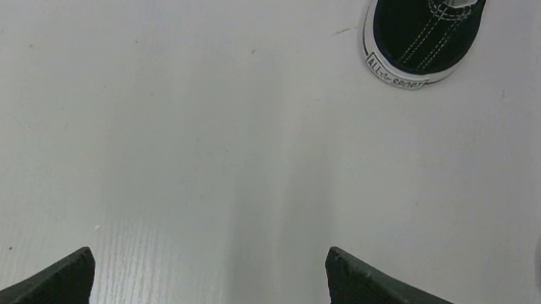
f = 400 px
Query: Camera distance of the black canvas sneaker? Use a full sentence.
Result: The camera's distance to the black canvas sneaker comes out to 20.5 centimetres.
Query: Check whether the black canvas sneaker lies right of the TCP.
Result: Yes
